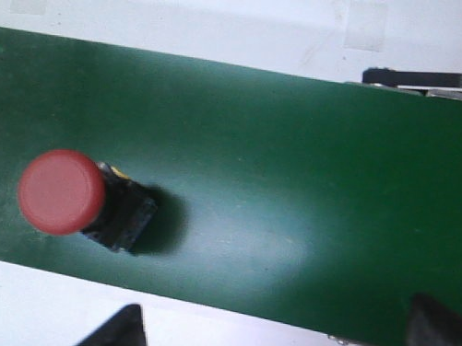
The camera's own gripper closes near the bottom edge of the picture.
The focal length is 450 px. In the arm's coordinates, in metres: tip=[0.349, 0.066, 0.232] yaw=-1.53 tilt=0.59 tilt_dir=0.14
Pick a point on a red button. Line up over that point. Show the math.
Red button: at (61, 189)
Going straight down, the gripper lands at: (300, 323)
Gap right in the picture ≈ -0.100 m
Gap up in the picture ≈ 0.061 m
Picture right, in the arm's axes = (cos(yaw), sin(yaw)) = (cos(-1.53), sin(-1.53)) = (0.041, -0.999)
Picture up, in the arm's axes = (-sin(yaw), cos(yaw)) = (0.999, 0.041)
Move = gap right * picture right + gap up * picture up = -0.100 * (0.041, -0.999) + 0.061 * (0.999, 0.041) = (0.057, 0.102) m
Target = tip + move = (0.349, 0.066) + (0.057, 0.102) = (0.406, 0.168) m
Distance to move = sqrt(0.057^2 + 0.102^2) = 0.117 m
Lined up before the move (within 0.02 m)? 0.117 >= 0.02, so no
